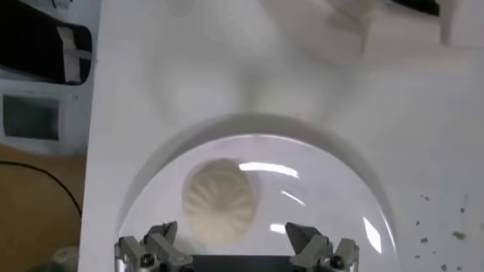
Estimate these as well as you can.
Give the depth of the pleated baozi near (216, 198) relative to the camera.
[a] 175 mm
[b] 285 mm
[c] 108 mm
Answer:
b
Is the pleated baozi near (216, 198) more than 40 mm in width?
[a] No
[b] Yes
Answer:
b
